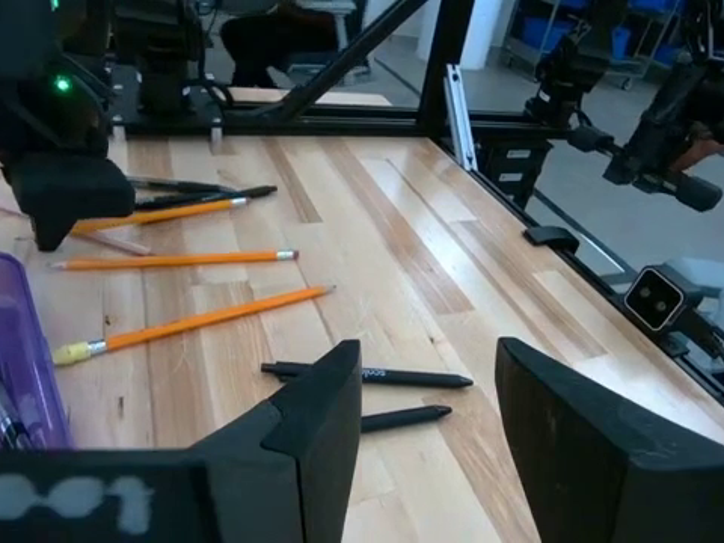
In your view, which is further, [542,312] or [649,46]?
[649,46]

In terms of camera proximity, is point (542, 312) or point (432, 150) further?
point (432, 150)

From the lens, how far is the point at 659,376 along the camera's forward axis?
0.382 meters

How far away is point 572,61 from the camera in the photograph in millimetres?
743

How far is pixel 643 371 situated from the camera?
0.384 m

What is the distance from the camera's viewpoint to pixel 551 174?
9.999 feet

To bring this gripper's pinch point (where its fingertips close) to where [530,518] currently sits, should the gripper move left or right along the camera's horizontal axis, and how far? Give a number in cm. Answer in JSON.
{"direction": "right", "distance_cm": 7.9}

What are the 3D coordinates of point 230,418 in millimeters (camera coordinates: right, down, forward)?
(-78, 88, 295)

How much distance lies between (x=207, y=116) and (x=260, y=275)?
29.1 centimetres

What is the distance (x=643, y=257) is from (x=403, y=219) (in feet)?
7.545

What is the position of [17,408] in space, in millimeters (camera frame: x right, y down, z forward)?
(-191, 76, 279)

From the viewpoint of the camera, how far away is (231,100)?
2.112 feet

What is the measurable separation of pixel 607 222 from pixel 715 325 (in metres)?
2.481

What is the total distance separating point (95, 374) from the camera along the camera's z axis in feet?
1.007

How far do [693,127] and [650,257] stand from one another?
7.509 feet

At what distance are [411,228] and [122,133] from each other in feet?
1.140

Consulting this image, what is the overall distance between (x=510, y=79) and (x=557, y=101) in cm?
389.4

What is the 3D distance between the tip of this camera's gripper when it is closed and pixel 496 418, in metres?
0.241

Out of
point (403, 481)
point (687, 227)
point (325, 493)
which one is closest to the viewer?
point (325, 493)

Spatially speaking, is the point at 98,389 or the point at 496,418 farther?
the point at 496,418

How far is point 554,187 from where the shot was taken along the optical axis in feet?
9.448

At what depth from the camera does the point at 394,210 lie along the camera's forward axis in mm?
535

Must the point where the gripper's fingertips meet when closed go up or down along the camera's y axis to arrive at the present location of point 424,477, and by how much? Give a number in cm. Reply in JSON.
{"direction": "down", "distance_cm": 10.0}

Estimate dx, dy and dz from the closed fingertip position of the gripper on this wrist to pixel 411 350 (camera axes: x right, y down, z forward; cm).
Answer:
(2.1, 3.9, 25.6)

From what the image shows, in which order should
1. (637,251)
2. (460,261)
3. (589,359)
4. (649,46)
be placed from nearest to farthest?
1. (589,359)
2. (460,261)
3. (637,251)
4. (649,46)

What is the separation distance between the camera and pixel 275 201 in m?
0.510

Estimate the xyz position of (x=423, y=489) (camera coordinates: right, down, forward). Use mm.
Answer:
(35, 125, 275)
